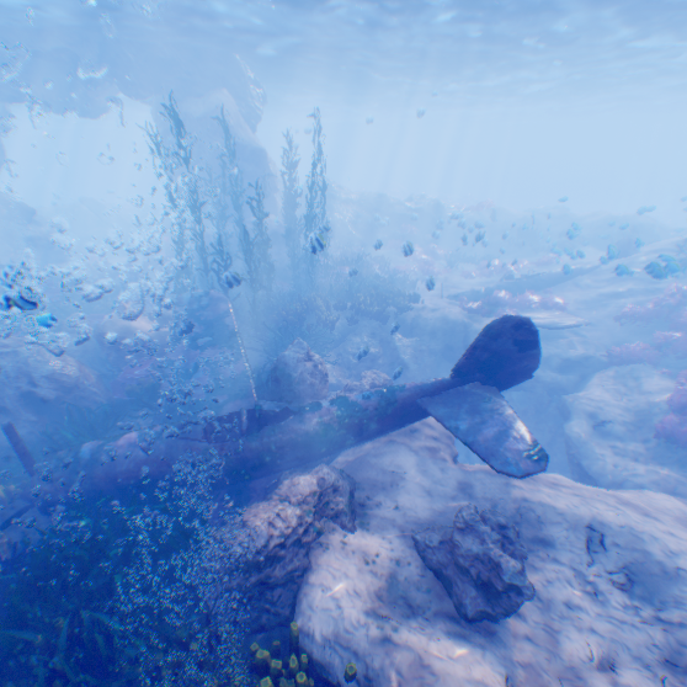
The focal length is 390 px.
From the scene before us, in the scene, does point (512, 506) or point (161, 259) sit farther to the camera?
point (161, 259)

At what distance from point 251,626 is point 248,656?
0.36 meters

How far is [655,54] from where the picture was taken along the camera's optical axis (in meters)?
26.3

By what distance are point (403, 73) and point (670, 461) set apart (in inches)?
1230

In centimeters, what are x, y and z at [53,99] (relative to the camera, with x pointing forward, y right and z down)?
(2362, -1740, -1461)

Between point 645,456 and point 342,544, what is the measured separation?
32.2 feet

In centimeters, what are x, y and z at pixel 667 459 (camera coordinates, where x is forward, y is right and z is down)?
(1085, 884, 319)

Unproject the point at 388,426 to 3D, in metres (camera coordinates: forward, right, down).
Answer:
(8.44, 0.96, 1.80)

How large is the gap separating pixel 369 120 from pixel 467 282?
1321cm

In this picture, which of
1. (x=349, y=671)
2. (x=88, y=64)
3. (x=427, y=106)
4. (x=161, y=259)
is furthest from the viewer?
(x=427, y=106)

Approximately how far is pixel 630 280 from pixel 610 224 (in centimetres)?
354

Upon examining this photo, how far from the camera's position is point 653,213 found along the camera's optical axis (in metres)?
56.8

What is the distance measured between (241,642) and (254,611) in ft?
1.40

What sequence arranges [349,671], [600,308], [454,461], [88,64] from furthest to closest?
[88,64], [600,308], [454,461], [349,671]

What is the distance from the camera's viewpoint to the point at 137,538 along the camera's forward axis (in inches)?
251

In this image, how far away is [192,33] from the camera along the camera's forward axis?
21.0m

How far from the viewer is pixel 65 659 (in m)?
4.95

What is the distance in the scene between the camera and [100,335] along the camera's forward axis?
1295 cm

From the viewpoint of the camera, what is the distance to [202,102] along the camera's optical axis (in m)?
23.5

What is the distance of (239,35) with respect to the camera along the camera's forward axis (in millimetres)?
21346

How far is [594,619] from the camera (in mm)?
5707

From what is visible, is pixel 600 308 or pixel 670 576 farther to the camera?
pixel 600 308

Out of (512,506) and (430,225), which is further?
(430,225)
